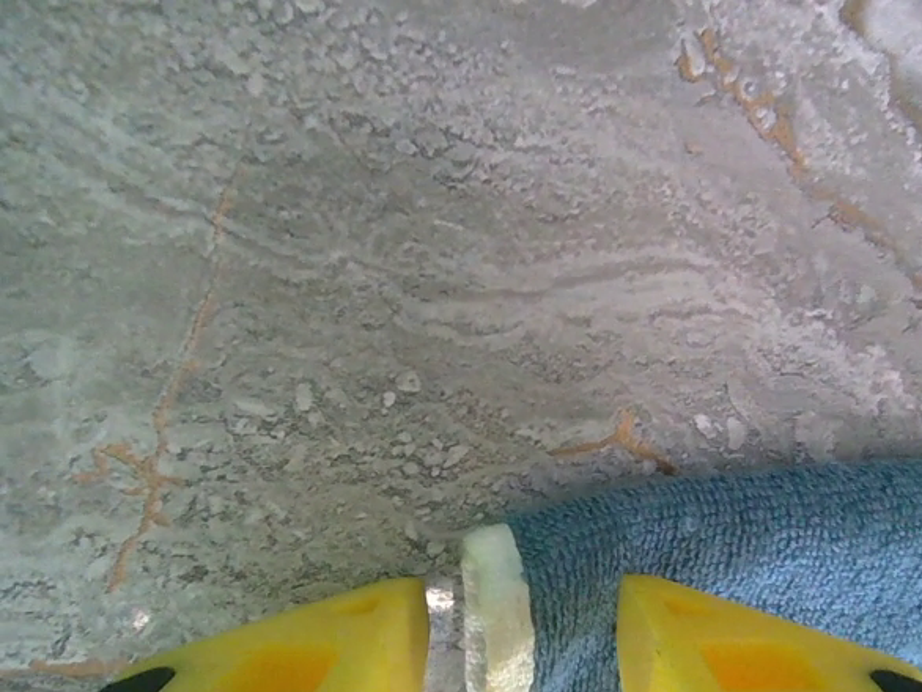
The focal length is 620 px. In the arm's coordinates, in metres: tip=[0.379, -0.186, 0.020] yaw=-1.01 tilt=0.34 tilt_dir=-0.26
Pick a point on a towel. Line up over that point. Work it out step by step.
Towel: at (787, 535)
Spot straight below the gripper: (519, 610)
Offset right in the picture ≈ 0.041 m
Offset up in the picture ≈ 0.009 m
Picture right, in the arm's axes = (cos(yaw), sin(yaw)) = (cos(-1.01), sin(-1.01)) = (0.532, -0.847)
Picture up, in the arm's axes = (-sin(yaw), cos(yaw)) = (0.847, 0.532)
Move = offset right × picture right + offset up × picture up = 0.041 × (0.532, -0.847) + 0.009 × (0.847, 0.532) = (0.029, -0.030) m
Goal = tip + move = (0.379, -0.186) + (0.029, -0.030) = (0.408, -0.216) m
Distance to move = √(0.029² + (-0.030)²) = 0.042 m
Lined up before moving (within 0.02 m)? 0.042 ≥ 0.02, so no
